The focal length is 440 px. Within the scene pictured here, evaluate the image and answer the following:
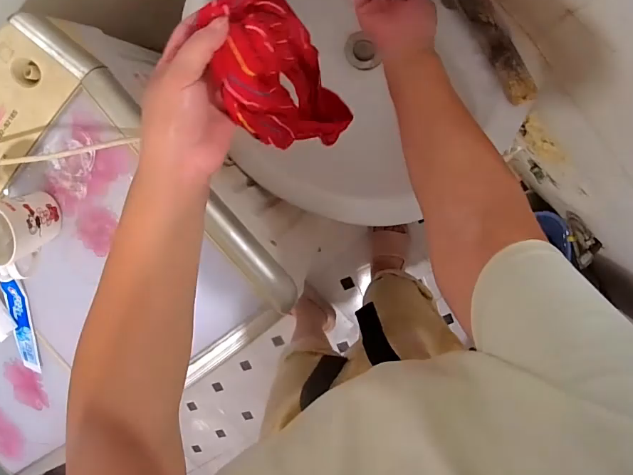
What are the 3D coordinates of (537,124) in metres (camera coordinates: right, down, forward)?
(0.405, -0.192, 0.701)

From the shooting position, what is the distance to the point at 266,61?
293mm

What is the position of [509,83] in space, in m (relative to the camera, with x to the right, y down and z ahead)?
(0.242, -0.182, 0.478)

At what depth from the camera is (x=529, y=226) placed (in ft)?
1.10

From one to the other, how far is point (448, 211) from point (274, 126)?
0.543ft

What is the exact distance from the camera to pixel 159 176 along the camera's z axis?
0.27 m

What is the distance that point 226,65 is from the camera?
0.29 metres

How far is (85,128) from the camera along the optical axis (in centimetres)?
42.6

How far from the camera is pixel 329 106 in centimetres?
51.4

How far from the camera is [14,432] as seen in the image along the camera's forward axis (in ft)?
1.91

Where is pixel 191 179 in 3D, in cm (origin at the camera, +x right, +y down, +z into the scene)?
(-8.3, -3.8, 28.1)

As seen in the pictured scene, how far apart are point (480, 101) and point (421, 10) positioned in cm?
14.9

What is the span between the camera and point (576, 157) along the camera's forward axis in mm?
655

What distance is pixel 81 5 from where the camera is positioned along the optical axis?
0.51 m
